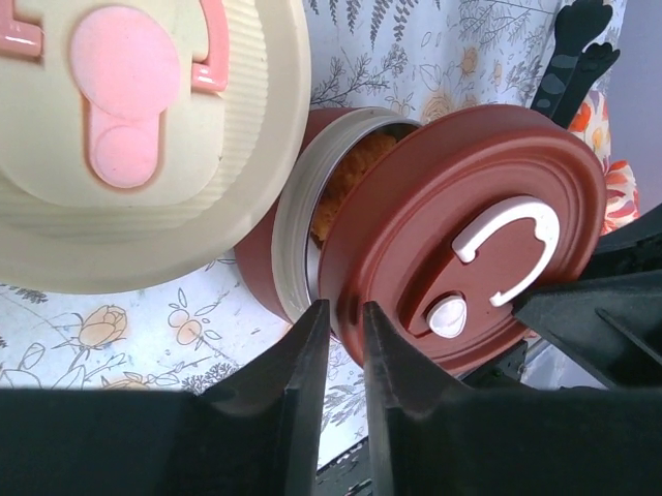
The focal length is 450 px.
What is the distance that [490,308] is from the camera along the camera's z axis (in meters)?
0.175

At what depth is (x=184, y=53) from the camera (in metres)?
0.116

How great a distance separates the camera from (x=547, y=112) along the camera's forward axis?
37.8 cm

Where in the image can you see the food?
(347, 180)

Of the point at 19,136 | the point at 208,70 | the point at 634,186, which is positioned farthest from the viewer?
the point at 634,186

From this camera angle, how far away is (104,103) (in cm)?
10.5

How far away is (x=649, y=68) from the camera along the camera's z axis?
0.539m

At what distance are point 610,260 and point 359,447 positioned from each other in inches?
9.02

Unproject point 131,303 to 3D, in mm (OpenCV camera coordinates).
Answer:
(-83, 23, 189)

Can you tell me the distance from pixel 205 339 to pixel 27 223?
126mm

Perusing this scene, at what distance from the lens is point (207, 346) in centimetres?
22.1

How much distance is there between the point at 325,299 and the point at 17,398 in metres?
0.121

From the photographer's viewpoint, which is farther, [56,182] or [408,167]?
[408,167]

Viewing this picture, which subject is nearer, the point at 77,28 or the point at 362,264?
the point at 77,28

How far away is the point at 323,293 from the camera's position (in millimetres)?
154

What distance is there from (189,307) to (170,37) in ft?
0.421

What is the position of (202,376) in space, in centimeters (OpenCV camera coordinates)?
(-6.4, 6.4, 22.3)

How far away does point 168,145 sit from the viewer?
0.118 m
